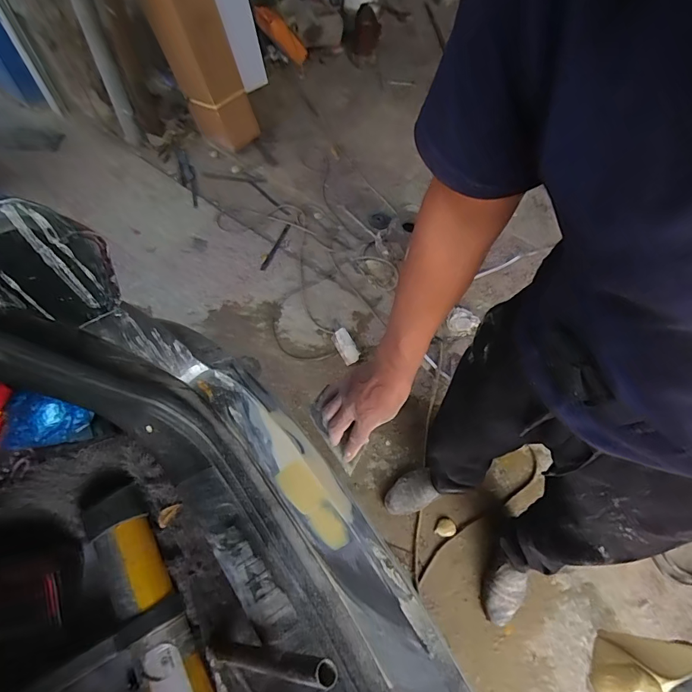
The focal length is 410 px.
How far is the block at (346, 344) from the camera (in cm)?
141.7
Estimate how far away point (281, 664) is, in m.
0.494
